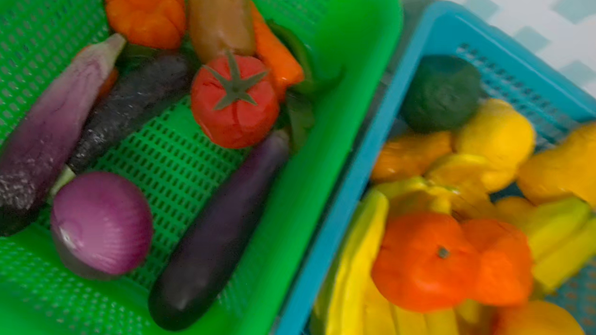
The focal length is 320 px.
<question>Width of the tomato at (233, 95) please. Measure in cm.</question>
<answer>Best guess: 6.8 centimetres.</answer>
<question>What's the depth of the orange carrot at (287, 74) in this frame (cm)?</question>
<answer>I'd estimate 30.2 centimetres.</answer>
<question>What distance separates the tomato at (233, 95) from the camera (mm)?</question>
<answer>Around 254 millimetres.</answer>
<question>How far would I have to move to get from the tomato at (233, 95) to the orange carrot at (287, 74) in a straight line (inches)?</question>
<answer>Somewhere around 3.0 inches.</answer>
